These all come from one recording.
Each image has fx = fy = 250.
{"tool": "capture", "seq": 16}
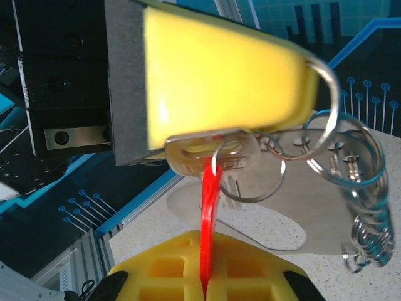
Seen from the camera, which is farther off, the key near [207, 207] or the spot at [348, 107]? the spot at [348, 107]
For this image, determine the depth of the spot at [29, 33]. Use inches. 3.3 inches
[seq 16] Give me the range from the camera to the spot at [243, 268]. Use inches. 2.8 inches
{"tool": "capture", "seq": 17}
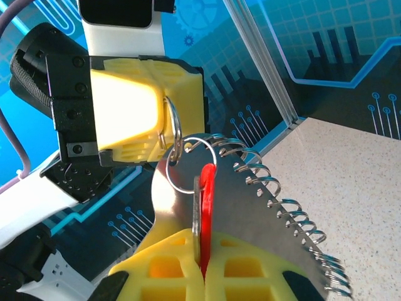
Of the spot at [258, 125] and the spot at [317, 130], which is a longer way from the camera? the spot at [258, 125]
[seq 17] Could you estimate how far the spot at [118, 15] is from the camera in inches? 5.7 inches
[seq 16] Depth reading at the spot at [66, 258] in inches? 29.5 inches
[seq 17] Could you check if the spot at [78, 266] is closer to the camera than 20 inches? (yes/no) no
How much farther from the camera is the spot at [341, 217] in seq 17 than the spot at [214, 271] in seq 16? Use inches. 18.3 inches
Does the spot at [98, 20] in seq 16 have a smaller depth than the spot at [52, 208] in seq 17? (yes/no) yes
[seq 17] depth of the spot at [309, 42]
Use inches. 24.4 inches
